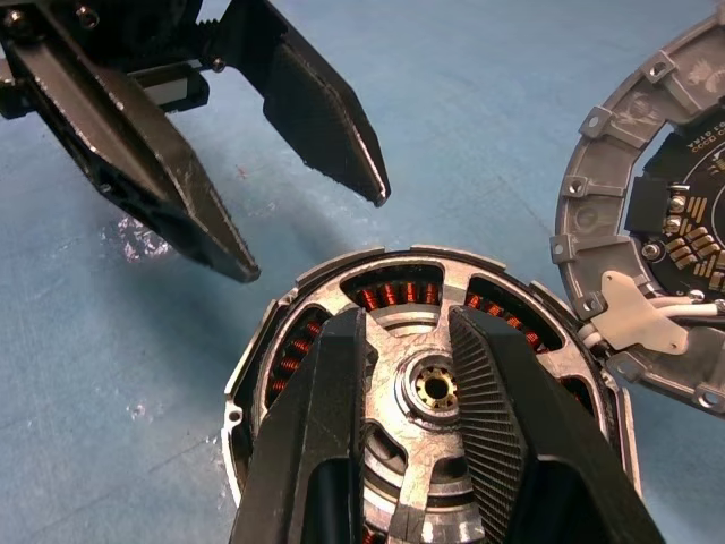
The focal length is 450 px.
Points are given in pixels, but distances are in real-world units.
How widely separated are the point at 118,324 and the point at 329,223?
0.299 feet

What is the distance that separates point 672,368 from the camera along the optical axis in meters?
0.101

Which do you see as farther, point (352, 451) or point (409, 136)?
point (409, 136)

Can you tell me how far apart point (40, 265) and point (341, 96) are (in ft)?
0.463

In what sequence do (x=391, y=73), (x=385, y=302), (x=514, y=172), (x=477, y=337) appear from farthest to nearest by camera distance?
(x=391, y=73) > (x=514, y=172) > (x=385, y=302) > (x=477, y=337)

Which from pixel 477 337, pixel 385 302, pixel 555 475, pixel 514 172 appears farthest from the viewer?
pixel 514 172

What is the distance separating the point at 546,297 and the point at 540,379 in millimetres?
45

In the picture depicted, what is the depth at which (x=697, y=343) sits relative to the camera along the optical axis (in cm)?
9.9

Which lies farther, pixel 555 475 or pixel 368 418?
pixel 368 418

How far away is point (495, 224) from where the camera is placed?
198mm

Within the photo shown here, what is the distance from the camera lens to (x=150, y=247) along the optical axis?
0.593 ft

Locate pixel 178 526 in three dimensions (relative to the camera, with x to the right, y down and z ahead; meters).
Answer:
(-0.049, 0.069, 0.121)

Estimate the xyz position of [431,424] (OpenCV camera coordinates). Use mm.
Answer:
(16, 32, 94)

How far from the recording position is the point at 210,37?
0.134 m

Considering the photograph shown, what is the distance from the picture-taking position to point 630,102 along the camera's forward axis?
0.381ft

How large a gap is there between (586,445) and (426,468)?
0.036 m

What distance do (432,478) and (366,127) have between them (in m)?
0.090

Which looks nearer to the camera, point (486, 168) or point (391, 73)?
point (486, 168)

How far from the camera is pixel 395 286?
0.120 metres

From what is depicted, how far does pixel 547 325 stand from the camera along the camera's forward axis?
0.110m

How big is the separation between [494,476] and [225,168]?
0.611 feet

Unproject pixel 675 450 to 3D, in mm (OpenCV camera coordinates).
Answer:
(98, 54, 136)

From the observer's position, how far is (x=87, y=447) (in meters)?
0.134
